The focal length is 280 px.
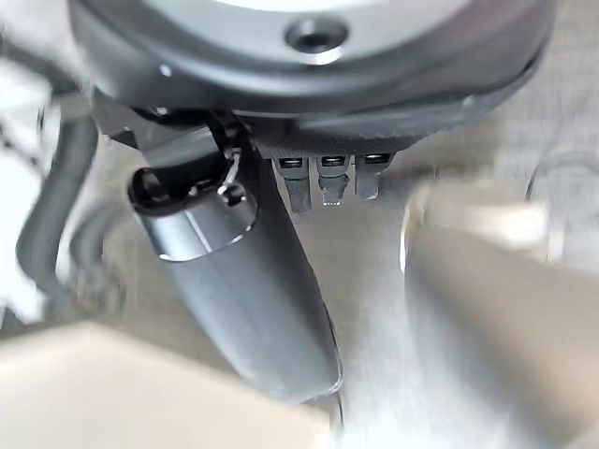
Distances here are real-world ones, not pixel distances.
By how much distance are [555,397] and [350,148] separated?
136 millimetres

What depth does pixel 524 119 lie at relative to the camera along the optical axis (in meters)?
0.489

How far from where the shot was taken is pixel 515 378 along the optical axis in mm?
123

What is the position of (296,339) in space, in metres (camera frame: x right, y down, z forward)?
(0.000, 0.034, 0.093)

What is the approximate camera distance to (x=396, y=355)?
1.955 ft

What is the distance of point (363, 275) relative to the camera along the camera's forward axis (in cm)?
61.3

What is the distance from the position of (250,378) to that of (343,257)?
541mm

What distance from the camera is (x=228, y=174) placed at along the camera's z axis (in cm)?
6.1

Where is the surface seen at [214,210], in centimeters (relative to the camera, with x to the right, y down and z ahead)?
(-1.8, -0.5, 6.2)

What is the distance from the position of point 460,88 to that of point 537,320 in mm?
130

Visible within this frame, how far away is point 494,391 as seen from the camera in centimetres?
12.7

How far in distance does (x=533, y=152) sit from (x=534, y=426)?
536 millimetres

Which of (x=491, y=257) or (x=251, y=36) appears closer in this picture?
(x=251, y=36)

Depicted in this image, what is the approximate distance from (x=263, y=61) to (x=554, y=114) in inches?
25.22

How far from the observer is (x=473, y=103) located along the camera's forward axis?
57mm

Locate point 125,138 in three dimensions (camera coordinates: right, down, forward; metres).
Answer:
(-0.040, -0.023, 0.066)

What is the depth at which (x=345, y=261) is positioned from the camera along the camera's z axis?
2.058 ft

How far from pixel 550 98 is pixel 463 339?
59.5cm

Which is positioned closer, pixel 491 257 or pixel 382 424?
pixel 491 257

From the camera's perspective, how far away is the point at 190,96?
54 millimetres

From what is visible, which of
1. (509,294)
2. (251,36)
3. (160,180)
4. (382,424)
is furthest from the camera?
(382,424)

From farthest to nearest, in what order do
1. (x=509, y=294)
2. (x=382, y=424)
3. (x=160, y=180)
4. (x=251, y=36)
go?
(x=382, y=424) > (x=509, y=294) > (x=160, y=180) > (x=251, y=36)

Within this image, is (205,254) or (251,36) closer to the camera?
(251,36)
